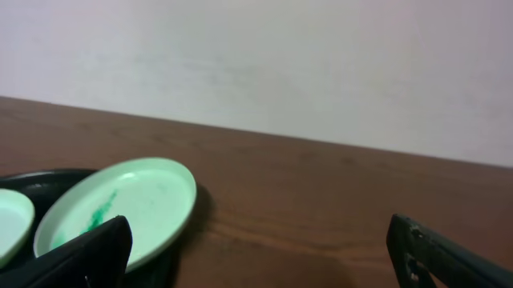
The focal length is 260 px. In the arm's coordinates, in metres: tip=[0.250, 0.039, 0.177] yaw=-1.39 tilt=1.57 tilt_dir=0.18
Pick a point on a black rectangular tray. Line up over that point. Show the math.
Black rectangular tray: at (43, 185)
Spot straight below the gripper: below the image
Gap right in the image ≈ -0.316 m
Gap up in the image ≈ 0.255 m
Image right, in the arm's axes = (cos(yaw), sin(yaw)) = (cos(-1.39), sin(-1.39)) = (0.180, -0.984)
Image up, in the arm's axes = (-sin(yaw), cos(yaw)) = (0.984, 0.180)
Move = gap right × image right + gap up × image up = -0.316 × (0.180, -0.984) + 0.255 × (0.984, 0.180) = (0.194, 0.357) m
Goal = tip + move = (0.250, 0.039) + (0.194, 0.357) = (0.444, 0.396) m
Length of the move = √(0.194² + 0.357²) = 0.406 m
Already lined up (within 0.02 m)? 0.406 ≥ 0.02, so no
